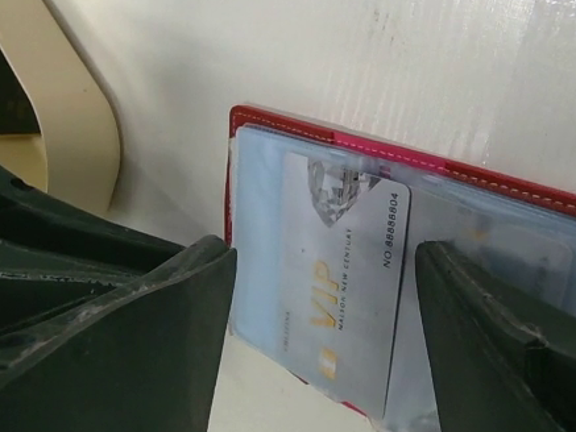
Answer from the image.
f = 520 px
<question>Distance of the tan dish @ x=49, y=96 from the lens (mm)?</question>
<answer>271</answer>
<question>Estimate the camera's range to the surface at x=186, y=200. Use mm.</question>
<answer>259</answer>
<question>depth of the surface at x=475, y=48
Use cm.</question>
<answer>13.4</answer>
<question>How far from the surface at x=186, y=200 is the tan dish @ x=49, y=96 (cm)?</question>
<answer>9.1</answer>
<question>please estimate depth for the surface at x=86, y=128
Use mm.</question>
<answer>279</answer>
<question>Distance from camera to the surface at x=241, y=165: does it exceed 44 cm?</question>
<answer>no</answer>
